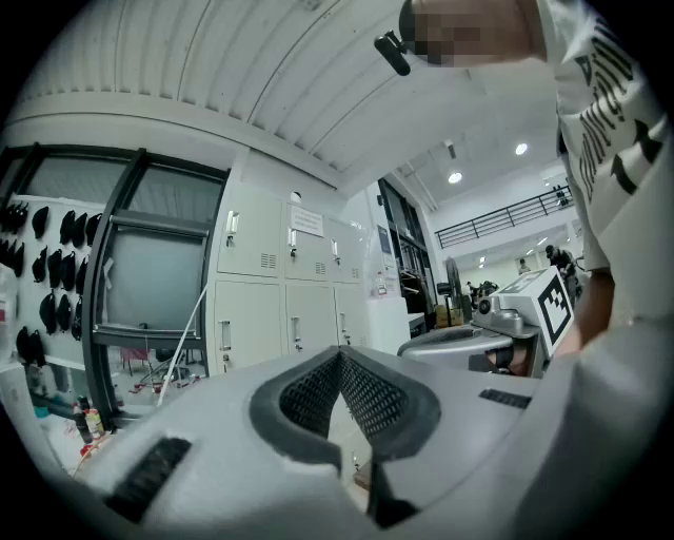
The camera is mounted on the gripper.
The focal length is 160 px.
More than 3.2 m between the camera and the point at (x=469, y=213)? (Y/N) Y.
Report the depth value at the point at (x=308, y=287). Depth: 0.80 m.
distance from camera to the point at (x=312, y=224)? The camera is 0.92 m from the point at (x=312, y=224).
Check: the point at (x=320, y=243) nearer than 0.4 m to camera? (Y/N) N.
What distance separates the point at (x=444, y=219) from the camera? 5.52 m or so.
Between the point at (x=252, y=164) and the point at (x=359, y=210), which is further from where the shot was taken? It would be the point at (x=359, y=210).
Measure how far the point at (x=444, y=219) and the point at (x=308, y=287) are from each other. Somewhere around 6.82 m.
Using depth, how far is the point at (x=359, y=210) from the point at (x=320, y=243)? Close to 1.55 m.
